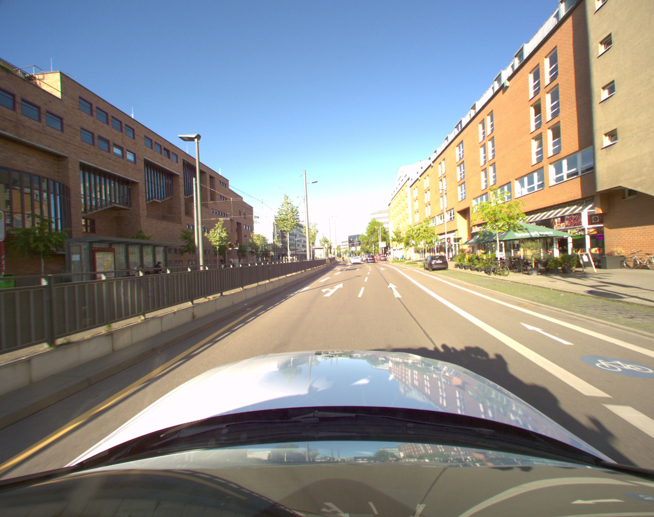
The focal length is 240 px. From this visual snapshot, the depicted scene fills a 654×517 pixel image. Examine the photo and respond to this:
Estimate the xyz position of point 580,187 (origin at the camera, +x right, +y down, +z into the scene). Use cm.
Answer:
(1714, -470, 1687)

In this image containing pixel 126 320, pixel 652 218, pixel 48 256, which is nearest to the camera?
pixel 126 320

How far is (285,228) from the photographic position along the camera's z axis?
18463 mm

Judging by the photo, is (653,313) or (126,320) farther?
(653,313)

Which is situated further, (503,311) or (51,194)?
(51,194)

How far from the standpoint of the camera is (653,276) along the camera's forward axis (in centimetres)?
1108

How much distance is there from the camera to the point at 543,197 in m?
20.0

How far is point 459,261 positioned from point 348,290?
54.3ft

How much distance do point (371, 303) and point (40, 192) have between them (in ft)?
103

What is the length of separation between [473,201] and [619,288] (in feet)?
80.1

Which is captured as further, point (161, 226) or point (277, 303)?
point (161, 226)

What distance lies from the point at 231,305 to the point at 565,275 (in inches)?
662

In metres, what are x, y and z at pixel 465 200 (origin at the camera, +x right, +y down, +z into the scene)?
(18.01, -7.49, 32.98)

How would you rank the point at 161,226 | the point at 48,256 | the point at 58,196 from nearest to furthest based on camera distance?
1. the point at 48,256
2. the point at 58,196
3. the point at 161,226

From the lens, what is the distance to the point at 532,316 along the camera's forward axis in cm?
640

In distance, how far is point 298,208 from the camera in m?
18.8

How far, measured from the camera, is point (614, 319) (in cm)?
577

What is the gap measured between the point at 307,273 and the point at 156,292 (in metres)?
15.7

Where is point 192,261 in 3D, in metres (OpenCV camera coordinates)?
(-25.44, 0.80, 44.75)

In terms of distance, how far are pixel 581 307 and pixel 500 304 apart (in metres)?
1.91

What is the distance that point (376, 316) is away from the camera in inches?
265

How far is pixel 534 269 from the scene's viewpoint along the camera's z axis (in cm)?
1426

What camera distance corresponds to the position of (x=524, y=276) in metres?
14.1
